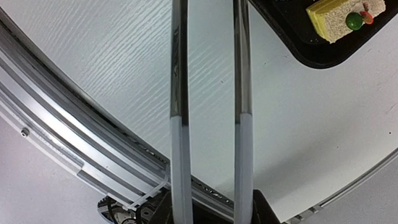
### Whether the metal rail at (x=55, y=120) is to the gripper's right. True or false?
false

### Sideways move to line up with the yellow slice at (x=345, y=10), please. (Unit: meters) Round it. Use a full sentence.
Compared with the fingertips, the yellow slice at (x=345, y=10) sits off to the side by 0.11 m to the right.

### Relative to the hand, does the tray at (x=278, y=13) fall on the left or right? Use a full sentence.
The lateral correction needed for the tray at (x=278, y=13) is to the right.

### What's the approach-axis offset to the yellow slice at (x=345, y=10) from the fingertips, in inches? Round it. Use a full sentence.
The remaining forward travel before the fingers are even with the yellow slice at (x=345, y=10) is 5 in.

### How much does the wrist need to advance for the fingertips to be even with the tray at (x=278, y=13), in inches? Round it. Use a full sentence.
The approach depth from the fingertips to the tray at (x=278, y=13) is about 6 in.

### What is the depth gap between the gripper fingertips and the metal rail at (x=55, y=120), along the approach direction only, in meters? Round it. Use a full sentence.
Projected onto the approach axis, the distance from the fingertips to the metal rail at (x=55, y=120) comes to 0.13 m.

